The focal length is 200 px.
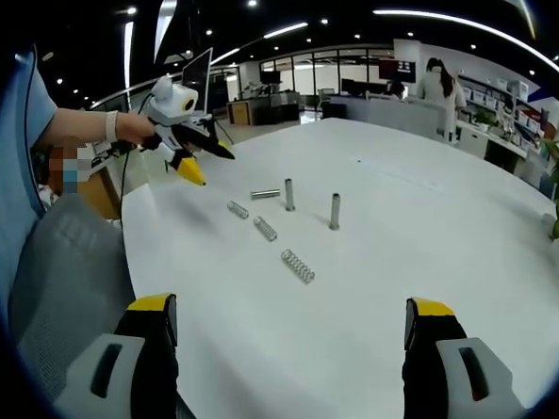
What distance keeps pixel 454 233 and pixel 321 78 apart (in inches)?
236.87

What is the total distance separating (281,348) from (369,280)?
13.2 centimetres

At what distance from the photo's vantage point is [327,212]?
0.338 metres

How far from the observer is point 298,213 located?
0.344 m

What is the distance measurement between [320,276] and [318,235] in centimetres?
7.4

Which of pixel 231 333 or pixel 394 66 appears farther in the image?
pixel 394 66

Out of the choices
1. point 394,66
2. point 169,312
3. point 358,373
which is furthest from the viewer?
point 394,66

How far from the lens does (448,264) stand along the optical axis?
20.5 centimetres

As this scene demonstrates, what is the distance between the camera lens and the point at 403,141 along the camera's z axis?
692 millimetres

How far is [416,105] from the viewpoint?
0.891 m

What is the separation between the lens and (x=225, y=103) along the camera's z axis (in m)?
5.152

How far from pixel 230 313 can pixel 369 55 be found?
241.11 inches

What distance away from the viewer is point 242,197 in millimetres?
409

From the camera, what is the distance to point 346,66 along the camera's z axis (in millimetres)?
4311

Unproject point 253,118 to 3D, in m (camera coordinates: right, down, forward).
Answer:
(-0.662, -2.252, 4.541)

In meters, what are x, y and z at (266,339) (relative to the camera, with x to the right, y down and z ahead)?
(-0.015, 0.131, 0.171)

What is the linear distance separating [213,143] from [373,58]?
5861 mm

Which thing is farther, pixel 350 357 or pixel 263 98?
pixel 263 98

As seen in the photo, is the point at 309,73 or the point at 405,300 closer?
the point at 405,300

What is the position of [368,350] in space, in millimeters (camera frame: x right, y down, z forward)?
(85, 138, 145)

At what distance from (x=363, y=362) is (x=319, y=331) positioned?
0.058 metres

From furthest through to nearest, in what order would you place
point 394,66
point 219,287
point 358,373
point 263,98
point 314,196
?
1. point 263,98
2. point 394,66
3. point 314,196
4. point 219,287
5. point 358,373

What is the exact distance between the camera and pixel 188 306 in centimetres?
20.7
